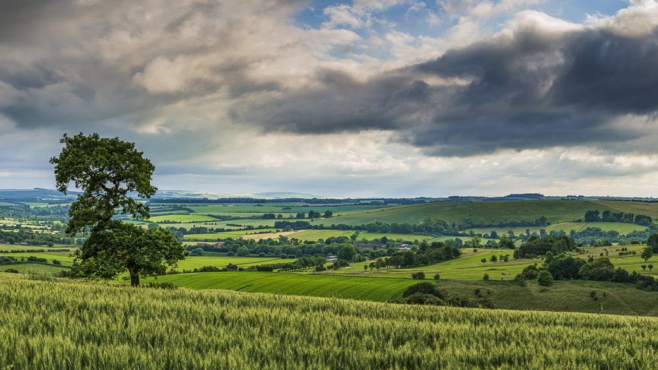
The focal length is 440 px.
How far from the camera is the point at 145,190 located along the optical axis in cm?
2680

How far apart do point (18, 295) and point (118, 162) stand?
1615cm

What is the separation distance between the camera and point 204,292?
1632 centimetres

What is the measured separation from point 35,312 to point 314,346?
626 cm

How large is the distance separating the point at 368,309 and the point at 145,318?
20.1 ft

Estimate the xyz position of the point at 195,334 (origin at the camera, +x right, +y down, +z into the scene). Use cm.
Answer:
(-216, 243, 700)

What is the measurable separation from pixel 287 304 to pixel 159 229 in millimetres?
19104

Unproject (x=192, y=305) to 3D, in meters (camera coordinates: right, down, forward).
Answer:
(-3.49, 3.10, 11.05)

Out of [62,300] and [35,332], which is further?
[62,300]

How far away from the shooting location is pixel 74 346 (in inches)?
218

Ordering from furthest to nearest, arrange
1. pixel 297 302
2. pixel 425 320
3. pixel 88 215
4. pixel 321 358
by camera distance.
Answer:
pixel 88 215 > pixel 297 302 > pixel 425 320 > pixel 321 358

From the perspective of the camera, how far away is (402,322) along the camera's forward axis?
946cm

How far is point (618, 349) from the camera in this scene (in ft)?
23.5

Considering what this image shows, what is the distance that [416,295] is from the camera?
75.4 m

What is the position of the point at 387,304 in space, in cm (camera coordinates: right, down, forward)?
(201, 412, 1486)

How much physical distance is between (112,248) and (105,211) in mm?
2324

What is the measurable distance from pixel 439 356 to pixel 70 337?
18.1 ft

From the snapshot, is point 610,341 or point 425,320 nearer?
point 610,341

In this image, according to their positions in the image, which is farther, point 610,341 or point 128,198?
point 128,198

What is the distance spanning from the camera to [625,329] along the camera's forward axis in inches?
420

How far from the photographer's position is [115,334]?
6791 millimetres

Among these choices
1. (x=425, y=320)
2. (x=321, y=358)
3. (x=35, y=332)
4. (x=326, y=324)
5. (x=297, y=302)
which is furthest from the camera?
(x=297, y=302)

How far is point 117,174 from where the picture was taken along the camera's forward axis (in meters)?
26.4
